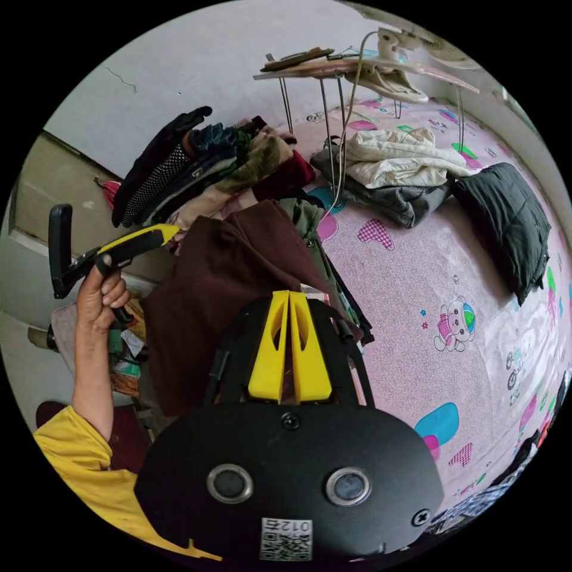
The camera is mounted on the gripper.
Prompt: Can you tell how far the point at (335, 249) is from the camera, in centimeters? Spell it out.
Response: thirty-seven centimetres

Prompt: Between the point at (295, 208) and the point at (259, 246), how far is it, in centimeters? Spell it out.
Response: nine centimetres

Prompt: Which is closer: the point at (249, 266), the point at (295, 208)?
Response: the point at (249, 266)

